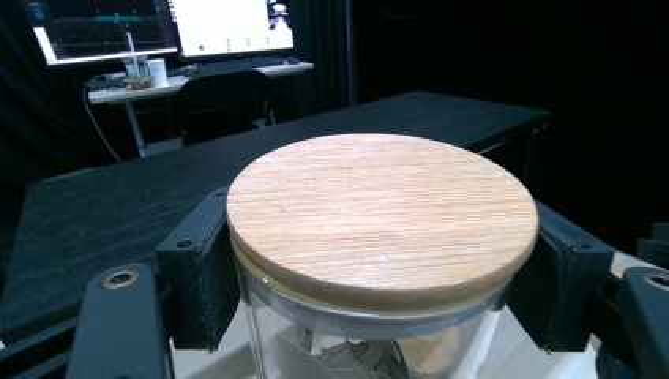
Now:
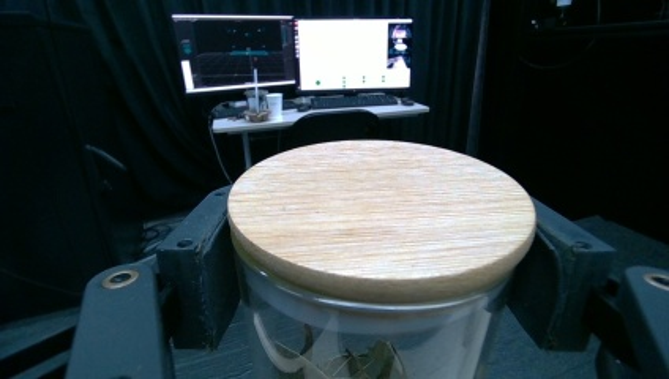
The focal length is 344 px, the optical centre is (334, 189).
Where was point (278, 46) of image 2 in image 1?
[151, 11]
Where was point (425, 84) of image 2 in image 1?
[309, 43]
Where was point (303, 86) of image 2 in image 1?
[186, 52]
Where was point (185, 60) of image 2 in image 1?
[38, 27]
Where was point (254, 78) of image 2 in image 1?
[130, 46]
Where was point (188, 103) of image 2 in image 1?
[51, 77]
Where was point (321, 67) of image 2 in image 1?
[202, 30]
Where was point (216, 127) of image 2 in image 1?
[94, 97]
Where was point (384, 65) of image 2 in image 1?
[266, 26]
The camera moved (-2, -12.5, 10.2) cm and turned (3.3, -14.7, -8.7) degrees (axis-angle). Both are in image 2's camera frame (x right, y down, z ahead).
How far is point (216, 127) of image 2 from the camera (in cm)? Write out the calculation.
Same point in image 1: (94, 97)
Lens distortion: small
Corrected for the turn = (94, 97) rotated by (-3.3, 14.7, 8.7) degrees = (222, 103)
Parallax in y = 103 - 127 = -24 px
Pixels from centre = 103 - 189 = -86 px
Depth = (focal length * move down - pixels from centre * move ahead) / parallax = (344 * (-12.5) - (-86) * 10.2) / (-24) = (-4300 - (-877.2)) / (-24) = -3422.8 / (-24) = 142.6 cm
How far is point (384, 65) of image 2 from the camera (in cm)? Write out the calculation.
Same point in image 1: (266, 26)
Lens distortion: small
Corrected for the turn = (266, 26) rotated by (-3.3, 14.7, 8.7) degrees = (378, 49)
Parallax in y = 49 - 65 = -16 px
Pixels from centre = 49 - 189 = -140 px
Depth = (focal length * move down - pixels from centre * move ahead) / parallax = (344 * (-12.5) - (-140) * 10.2) / (-16) = (-4300 - (-1428)) / (-16) = -2872 / (-16) = 179.5 cm
